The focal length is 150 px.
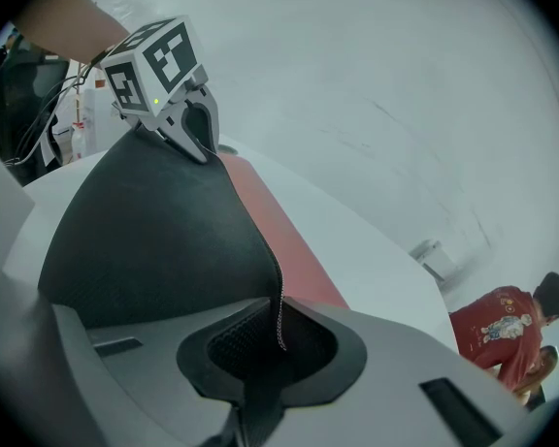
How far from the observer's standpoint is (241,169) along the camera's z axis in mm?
293

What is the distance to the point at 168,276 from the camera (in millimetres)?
105

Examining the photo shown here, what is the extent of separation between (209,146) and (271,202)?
0.459ft

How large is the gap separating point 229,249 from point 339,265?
0.167 meters

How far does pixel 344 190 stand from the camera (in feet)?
1.643

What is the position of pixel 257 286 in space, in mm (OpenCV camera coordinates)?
(-20, 57, 125)

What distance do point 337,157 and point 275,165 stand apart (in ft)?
0.702

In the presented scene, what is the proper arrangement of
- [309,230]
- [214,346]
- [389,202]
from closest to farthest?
[214,346] → [309,230] → [389,202]

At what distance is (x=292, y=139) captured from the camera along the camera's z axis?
18.25 inches

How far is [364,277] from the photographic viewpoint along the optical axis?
21.8 centimetres

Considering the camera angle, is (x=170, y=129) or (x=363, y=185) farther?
(x=363, y=185)

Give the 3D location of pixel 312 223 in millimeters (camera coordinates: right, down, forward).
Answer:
(63, 0, 272)

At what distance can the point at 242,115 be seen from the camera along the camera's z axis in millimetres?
464

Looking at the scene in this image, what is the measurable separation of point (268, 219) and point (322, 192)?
0.957ft

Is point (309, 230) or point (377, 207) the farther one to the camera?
point (377, 207)

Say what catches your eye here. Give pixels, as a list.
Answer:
- black sheet [155, 237]

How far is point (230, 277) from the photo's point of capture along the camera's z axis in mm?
122

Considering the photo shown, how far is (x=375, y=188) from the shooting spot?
18.15 inches
